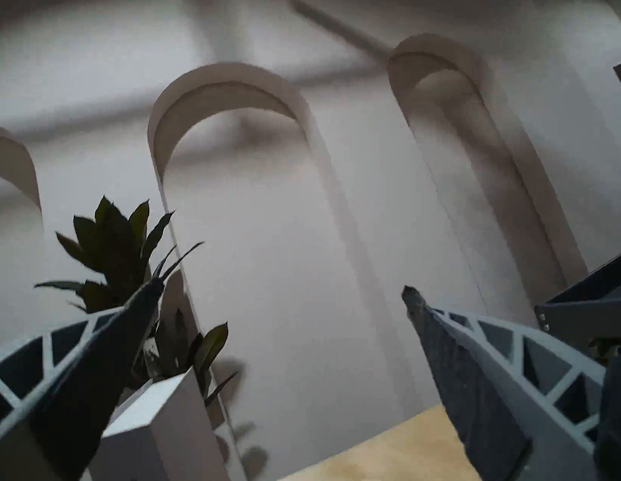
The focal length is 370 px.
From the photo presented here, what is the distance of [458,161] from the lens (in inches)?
85.92

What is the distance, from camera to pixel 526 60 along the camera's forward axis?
7.467 ft

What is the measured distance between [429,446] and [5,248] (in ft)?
5.899

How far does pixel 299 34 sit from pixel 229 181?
88.8cm

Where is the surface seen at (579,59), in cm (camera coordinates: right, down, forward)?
(233.0, -150.0, 278.4)

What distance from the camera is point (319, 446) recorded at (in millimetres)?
1659

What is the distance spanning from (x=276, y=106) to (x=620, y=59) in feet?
11.498

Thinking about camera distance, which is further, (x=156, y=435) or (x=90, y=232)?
(x=90, y=232)

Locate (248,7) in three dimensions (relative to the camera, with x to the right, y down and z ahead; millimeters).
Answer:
(-326, -1256, 1814)

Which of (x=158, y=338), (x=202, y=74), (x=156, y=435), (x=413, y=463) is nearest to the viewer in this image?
(x=156, y=435)

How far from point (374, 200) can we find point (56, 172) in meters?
1.424

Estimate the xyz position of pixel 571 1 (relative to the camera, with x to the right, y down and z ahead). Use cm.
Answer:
(256.5, -224.8, 299.6)

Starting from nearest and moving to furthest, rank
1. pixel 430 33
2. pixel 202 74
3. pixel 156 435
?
pixel 156 435
pixel 202 74
pixel 430 33

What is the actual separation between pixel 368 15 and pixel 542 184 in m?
1.446

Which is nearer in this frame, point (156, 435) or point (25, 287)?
point (156, 435)

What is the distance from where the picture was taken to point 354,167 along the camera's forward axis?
69.74 inches

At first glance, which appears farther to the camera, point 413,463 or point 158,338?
point 158,338

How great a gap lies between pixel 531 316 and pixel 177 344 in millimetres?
1893

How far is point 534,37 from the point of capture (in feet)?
7.764

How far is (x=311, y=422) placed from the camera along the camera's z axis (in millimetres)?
1673

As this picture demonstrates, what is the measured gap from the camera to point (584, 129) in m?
2.269

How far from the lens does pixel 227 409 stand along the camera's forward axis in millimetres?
1594

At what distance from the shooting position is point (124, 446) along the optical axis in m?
0.176
